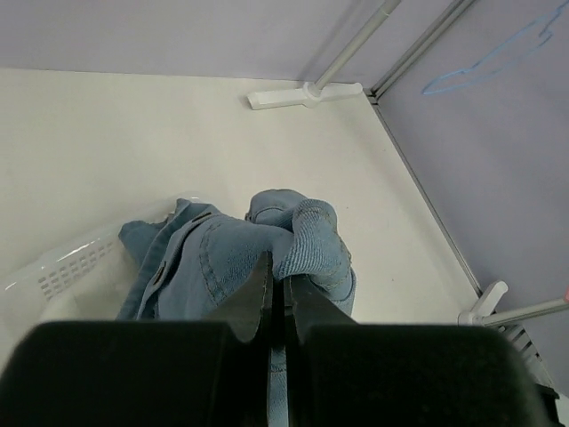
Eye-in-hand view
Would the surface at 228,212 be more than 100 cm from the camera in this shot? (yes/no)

No

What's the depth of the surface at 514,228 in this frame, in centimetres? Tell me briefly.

Estimated at 81.7 cm.

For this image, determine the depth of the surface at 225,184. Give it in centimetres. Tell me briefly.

Somewhere near 61.3 cm.

